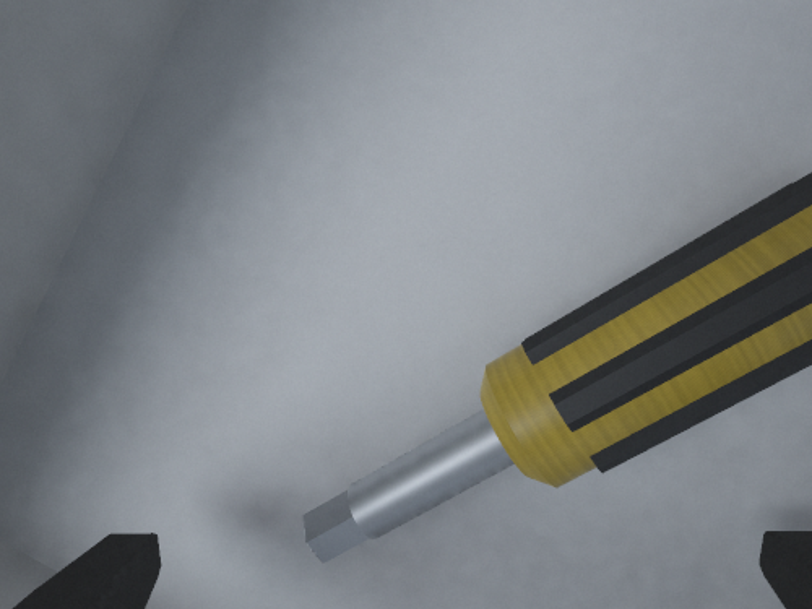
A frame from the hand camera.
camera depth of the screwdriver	8 cm
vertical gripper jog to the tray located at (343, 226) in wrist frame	5 cm up
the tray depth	10 cm
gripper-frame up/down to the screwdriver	4 cm up
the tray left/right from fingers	2 cm to the left
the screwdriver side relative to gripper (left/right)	right
